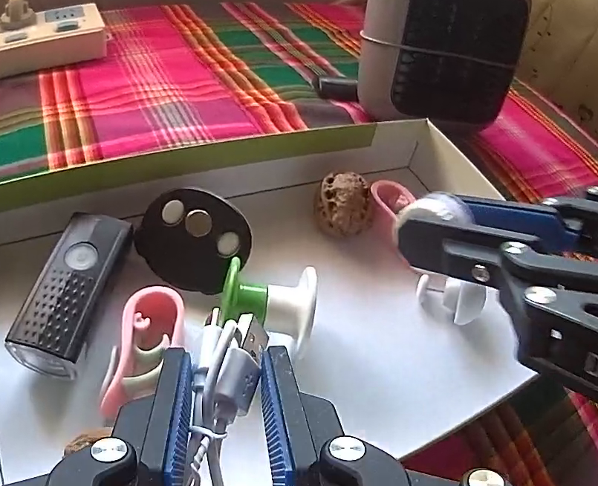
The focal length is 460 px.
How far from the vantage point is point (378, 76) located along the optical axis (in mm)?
273

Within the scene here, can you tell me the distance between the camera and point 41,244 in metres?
0.178

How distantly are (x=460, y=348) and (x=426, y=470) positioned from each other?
5.8 cm

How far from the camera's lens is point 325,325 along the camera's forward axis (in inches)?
7.25

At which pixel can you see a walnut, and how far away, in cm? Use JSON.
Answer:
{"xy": [342, 203], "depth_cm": 20.2}

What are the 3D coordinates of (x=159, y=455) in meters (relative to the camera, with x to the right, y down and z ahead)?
(-0.024, 0.039, 0.074)

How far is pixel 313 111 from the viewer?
0.297 m

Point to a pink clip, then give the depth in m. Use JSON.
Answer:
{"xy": [142, 340], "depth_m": 0.148}

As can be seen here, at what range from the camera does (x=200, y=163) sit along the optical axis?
197 millimetres

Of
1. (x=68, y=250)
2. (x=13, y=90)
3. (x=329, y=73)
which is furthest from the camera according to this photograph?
(x=329, y=73)

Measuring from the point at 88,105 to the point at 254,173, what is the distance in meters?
0.135

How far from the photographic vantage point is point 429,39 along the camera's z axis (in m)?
0.253

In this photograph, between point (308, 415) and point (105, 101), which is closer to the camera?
point (308, 415)

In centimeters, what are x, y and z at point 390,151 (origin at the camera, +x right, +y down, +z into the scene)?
(5.2, -5.0, 25.1)

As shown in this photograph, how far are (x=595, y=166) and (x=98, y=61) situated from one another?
1.436 ft

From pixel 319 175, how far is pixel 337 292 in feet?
0.226

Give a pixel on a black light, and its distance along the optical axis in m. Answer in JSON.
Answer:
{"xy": [67, 292], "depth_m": 0.142}

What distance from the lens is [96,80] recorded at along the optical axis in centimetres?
28.5

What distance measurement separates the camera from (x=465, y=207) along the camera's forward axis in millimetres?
163

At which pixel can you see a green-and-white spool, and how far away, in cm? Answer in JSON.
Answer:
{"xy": [271, 299], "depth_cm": 15.4}

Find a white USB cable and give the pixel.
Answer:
(223, 370)

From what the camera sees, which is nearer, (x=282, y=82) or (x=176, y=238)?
(x=176, y=238)
